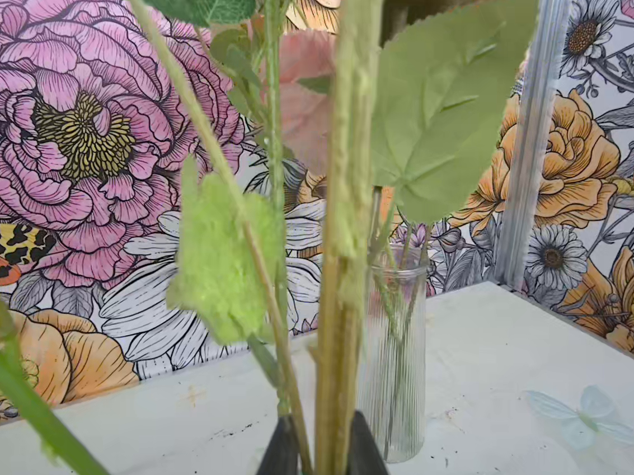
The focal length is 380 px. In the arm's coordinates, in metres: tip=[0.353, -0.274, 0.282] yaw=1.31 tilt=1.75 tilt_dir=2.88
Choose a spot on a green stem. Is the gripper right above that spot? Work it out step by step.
Green stem: pixel (337, 304)
Going straight down, the gripper lands: below the picture
Gap right in the picture ≈ 0.003 m
Gap up in the picture ≈ -0.013 m (measured in the arm's xy plane; from this camera angle, the point appears above the landing spot)
Picture right, in the arm's axes = (cos(yaw), sin(yaw)) = (cos(1.31), sin(1.31)) = (0.258, 0.966)
Picture up, in the arm's axes = (-sin(yaw), cos(yaw)) = (-0.966, 0.258)
Move = gap right * picture right + gap up * picture up = 0.003 * (0.258, 0.966) + (-0.013) * (-0.966, 0.258) = (0.013, 0.000) m
Goal = tip + move = (0.353, -0.274) + (0.013, 0.000) = (0.366, -0.274) m
Length of the move = sqrt(0.013^2 + 0.000^2) = 0.013 m
Lined up (within 0.02 m)? 0.013 < 0.02, so yes
